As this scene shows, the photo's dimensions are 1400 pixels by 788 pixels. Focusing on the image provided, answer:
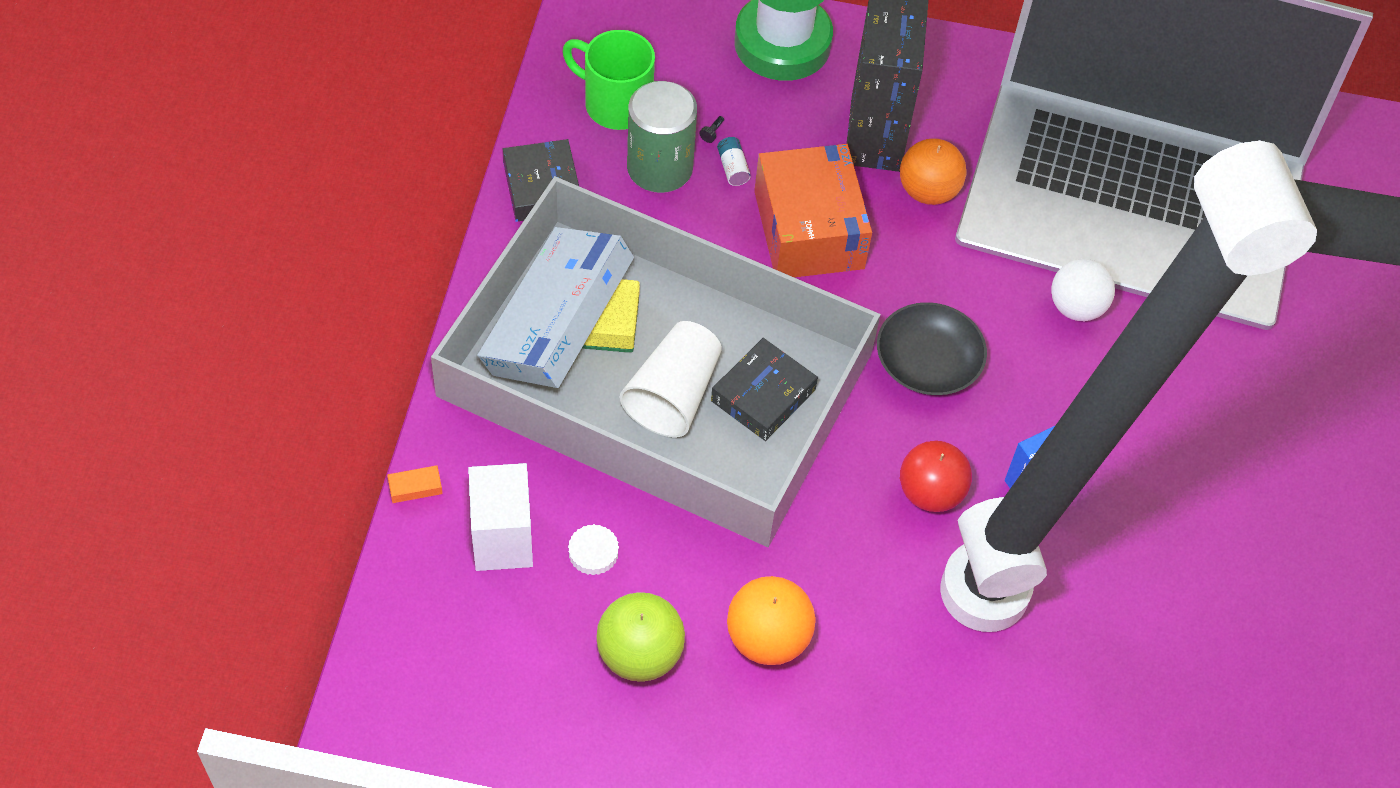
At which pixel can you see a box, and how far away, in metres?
(500, 516), 1.817 metres

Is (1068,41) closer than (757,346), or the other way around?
(757,346)

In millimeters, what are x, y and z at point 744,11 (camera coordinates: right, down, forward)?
(52, -446, 2241)

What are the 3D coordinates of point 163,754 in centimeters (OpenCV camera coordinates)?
(-69.1, 46.4, 247.2)

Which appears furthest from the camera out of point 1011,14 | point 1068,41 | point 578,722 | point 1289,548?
point 1011,14

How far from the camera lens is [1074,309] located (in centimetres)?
203.3

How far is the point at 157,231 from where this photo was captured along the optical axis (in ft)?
9.532

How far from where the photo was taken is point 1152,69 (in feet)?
7.061

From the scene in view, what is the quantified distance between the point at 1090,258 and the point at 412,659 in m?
0.854

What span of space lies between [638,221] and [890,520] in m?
0.415

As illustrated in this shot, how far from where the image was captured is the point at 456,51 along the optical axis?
312.3cm

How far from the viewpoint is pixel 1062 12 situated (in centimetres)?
213.1

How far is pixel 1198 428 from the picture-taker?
2009mm

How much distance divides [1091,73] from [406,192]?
1.195m

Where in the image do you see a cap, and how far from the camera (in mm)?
(593, 549), 1887 mm

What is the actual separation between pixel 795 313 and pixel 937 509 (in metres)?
0.272

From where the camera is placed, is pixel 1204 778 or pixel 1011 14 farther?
pixel 1011 14

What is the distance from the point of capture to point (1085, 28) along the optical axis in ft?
7.013

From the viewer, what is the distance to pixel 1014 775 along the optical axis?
1.797 meters
